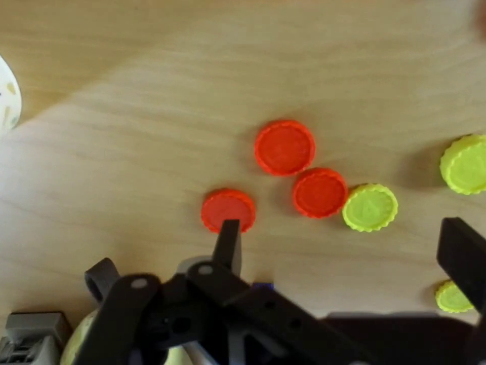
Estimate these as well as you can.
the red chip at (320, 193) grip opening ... 3 centimeters
